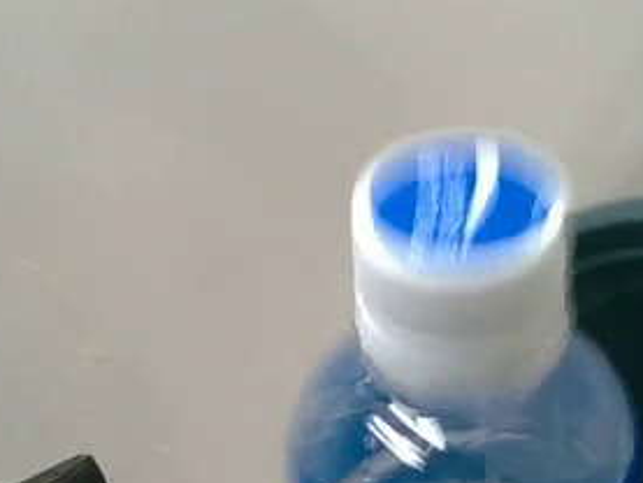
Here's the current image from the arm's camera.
<question>Tell me how far into the scene pixel (73, 244) sits, measured from the camera.</question>
<answer>The range from the camera to pixel (73, 244) is 57.0 centimeters.</answer>
<question>Estimate the true distance between pixel (623, 240) and pixel (525, 61).</question>
<answer>The 3D distance between pixel (623, 240) and pixel (525, 61) comes to 32.7 centimeters.</answer>
<question>Estimate the distance from the camera to pixel (321, 293).</question>
<answer>Pixel (321, 293) sits 62.8 centimeters from the camera.</answer>
<question>what is distance of pixel (623, 240) to the camera</question>
<answer>From where the picture was taken, pixel (623, 240) is about 29.4 centimeters away.</answer>
<question>So how far is pixel (73, 244) from pixel (24, 42)?</question>
<answer>The 3D distance between pixel (73, 244) and pixel (24, 42) comes to 11.8 centimeters.</answer>
